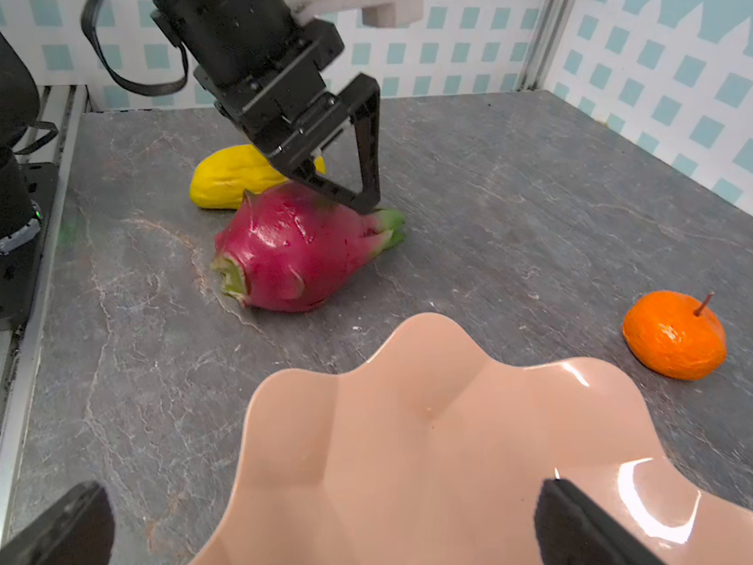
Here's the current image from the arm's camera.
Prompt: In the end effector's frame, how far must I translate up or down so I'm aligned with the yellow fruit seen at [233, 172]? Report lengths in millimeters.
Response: down 30

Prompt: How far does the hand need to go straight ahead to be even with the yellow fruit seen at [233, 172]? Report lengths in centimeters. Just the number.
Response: 32.7

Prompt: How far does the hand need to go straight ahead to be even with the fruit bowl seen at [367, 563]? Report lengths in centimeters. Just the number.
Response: 6.8

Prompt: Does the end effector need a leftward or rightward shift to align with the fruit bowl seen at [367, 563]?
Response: right

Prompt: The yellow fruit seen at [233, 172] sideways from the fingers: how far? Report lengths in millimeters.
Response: left 75

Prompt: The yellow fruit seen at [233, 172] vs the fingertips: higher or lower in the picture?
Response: higher

